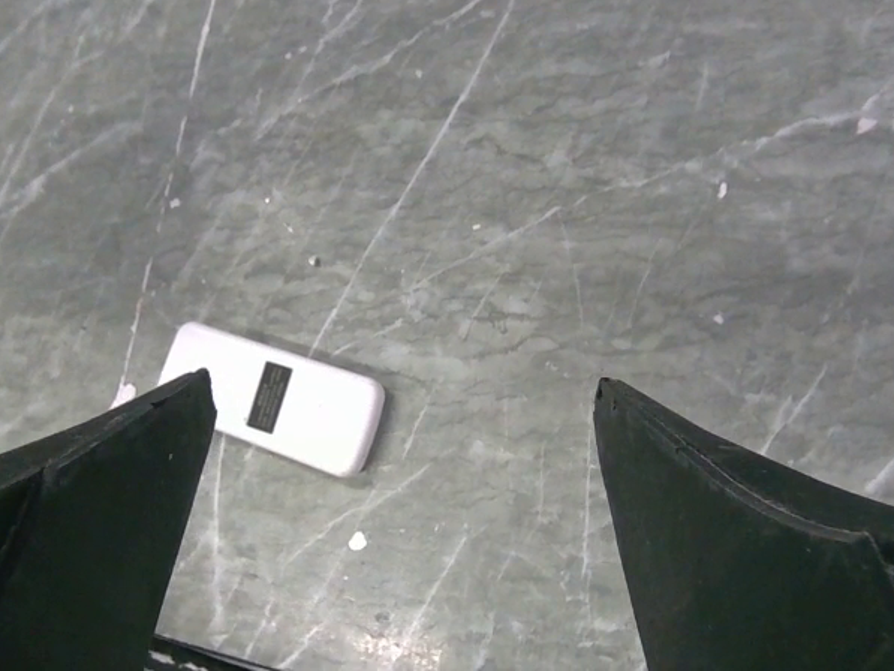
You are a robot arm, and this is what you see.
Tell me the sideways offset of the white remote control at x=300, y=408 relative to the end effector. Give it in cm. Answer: 6.2 to the left
